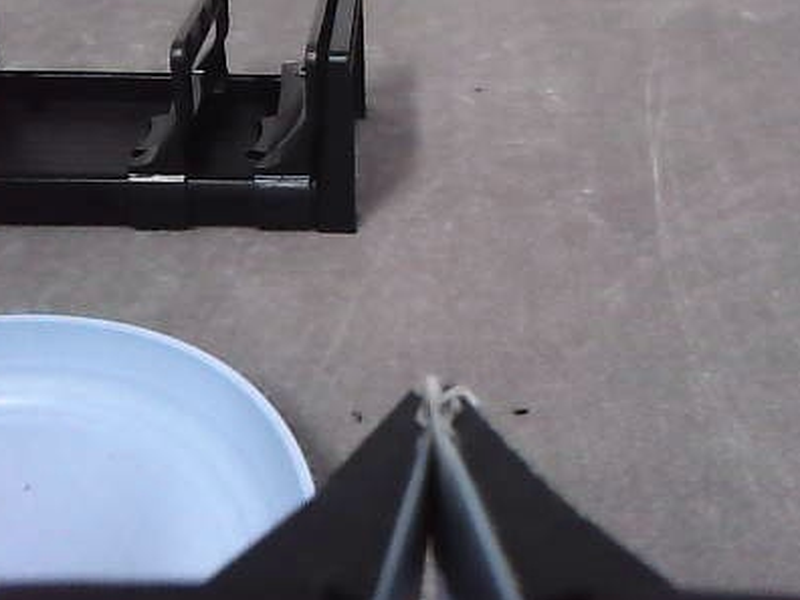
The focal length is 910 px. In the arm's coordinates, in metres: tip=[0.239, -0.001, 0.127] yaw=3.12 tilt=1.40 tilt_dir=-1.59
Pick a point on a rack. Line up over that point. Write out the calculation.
Rack: at (83, 118)
Going straight down, the gripper lands: below the image
Offset right in the image ≈ -0.169 m
Offset up in the image ≈ 0.312 m
Image right, in the arm's axes = (cos(yaw), sin(yaw)) = (cos(3.12), sin(3.12)) = (-1.000, 0.022)
Image up, in the arm's axes = (-sin(yaw), cos(yaw)) = (-0.022, -1.000)
Move = offset right · image right + offset up · image up = -0.169 · (-1.000, 0.022) + 0.312 · (-0.022, -1.000) = (0.162, -0.316) m
Target = tip + move = (0.239, -0.001) + (0.162, -0.316) = (0.401, -0.317) m
Distance to move = √(0.162² + (-0.316)²) = 0.355 m
Already lined up (within 0.02 m)? 0.355 ≥ 0.02, so no
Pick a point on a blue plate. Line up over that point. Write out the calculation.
Blue plate: at (3, 483)
Going straight down, the gripper lands: below the image
Offset right in the image ≈ -0.122 m
Offset up in the image ≈ 0.098 m
Image right, in the arm's axes = (cos(yaw), sin(yaw)) = (cos(3.12), sin(3.12)) = (-1.000, 0.022)
Image up, in the arm's axes = (-sin(yaw), cos(yaw)) = (-0.022, -1.000)
Move = offset right · image right + offset up · image up = -0.122 · (-1.000, 0.022) + 0.098 · (-0.022, -1.000) = (0.120, -0.101) m
Target = tip + move = (0.239, -0.001) + (0.120, -0.101) = (0.359, -0.102) m
Distance to move = √(0.120² + (-0.101)²) = 0.157 m
Already lined up (within 0.02 m)? 0.157 ≥ 0.02, so no
